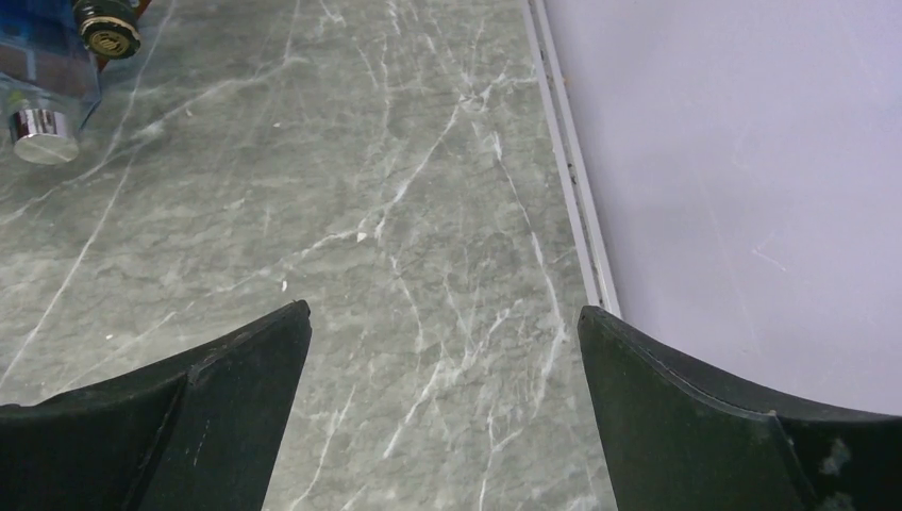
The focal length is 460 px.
Estimate how much forward motion is left before the fingertips draw even with the silver cap at [42, 132].
(1) 17.1 cm (2) 40.2 cm (3) 26.3 cm (4) 61.6 cm
=> 1
Do we move right or left to line up with the silver cap at [42, 132]?
(1) left (2) right
=> 1
